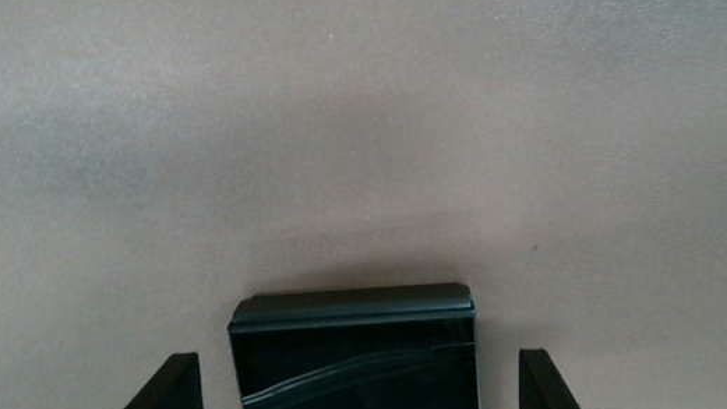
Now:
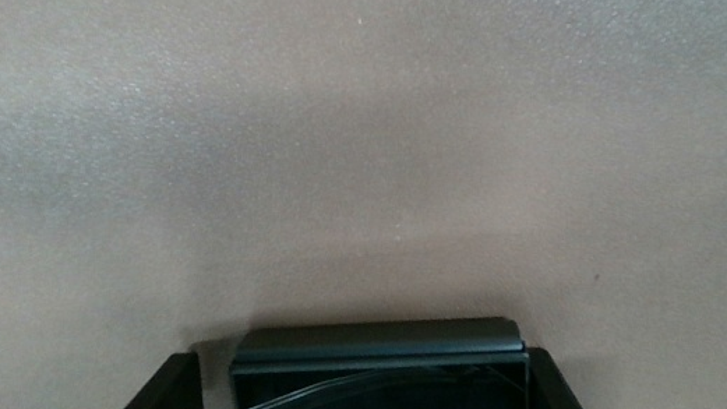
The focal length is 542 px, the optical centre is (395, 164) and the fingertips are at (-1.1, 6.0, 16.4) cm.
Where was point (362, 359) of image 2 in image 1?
[338, 318]
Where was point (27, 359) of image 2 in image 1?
[52, 328]
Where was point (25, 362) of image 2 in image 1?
[51, 331]
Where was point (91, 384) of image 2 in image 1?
[108, 349]
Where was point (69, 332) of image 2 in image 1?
[88, 304]
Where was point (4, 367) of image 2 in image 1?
[33, 336]
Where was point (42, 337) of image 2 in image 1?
[65, 308]
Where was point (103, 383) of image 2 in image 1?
[119, 347]
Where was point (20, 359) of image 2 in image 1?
[46, 329]
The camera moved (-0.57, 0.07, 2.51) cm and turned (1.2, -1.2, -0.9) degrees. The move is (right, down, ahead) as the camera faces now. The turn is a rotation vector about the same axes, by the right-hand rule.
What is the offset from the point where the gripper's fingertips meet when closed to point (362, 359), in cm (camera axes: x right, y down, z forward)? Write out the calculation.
Match in image 1: (338, 318)
Lens distortion: small
With the camera's turn undone = (338, 318) rotated by (-1.2, 1.2, 0.9) degrees = (347, 329)
Disparity in y = 329 - 359 = -30 px
Pixels from centre = 329 - 164 = 165 px
Depth = (focal length × move down - pixels from centre × move ahead) / disparity = (542 × 0.07 - 165 × 2.51) / (-30) = (37.94 - 414.15) / (-30) = -376.21 / (-30) = 12.5 cm
Right of the camera = (x - centre x) × depth / focal length = (362 - 395) × 12.5 / 542 = -0.8 cm
Down from the camera = (y - centre y) × depth / focal length = (359 - 164) × 12.5 / 542 = 4.5 cm
Offset = (right, down, depth) - fingertips = (-0.8, 4.5, 12.5) - (-1.1, 6.0, 16.4) = (0.3, -1.5, -3.9) cm
Between the fingers? no
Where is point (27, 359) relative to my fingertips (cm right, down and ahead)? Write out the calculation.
Match in image 1: (52, 328)
Lens distortion: small
With the camera's turn undone = (52, 328) rotated by (-1.2, 1.2, 0.9) degrees = (63, 333)
Disparity in x = 63 - 27 = 36 px
Pixels from centre = 63 - 395 = -332 px
Depth = (focal length × move right - pixels from centre × move ahead) / disparity = (542 × (-0.57) - (-332) × 2.51) / 36 = (-308.94 - (-833.32)) / 36 = 524.38 / 36 = 14.6 cm
Right of the camera ≈ -10.1 cm
Down from the camera ≈ 5.3 cm
Offset = (right, down, depth) - fingertips = (-10.1, 5.3, 14.6) - (-1.1, 6.0, 16.4) = (-9.0, -0.7, -1.8) cm
Between the fingers? no
